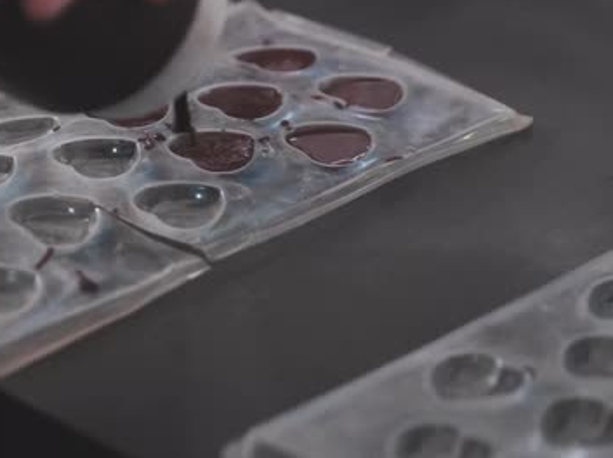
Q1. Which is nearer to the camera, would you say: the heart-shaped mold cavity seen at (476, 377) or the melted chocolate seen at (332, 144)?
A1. the heart-shaped mold cavity

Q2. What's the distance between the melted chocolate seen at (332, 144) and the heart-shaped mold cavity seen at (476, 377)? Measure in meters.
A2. ~0.149m

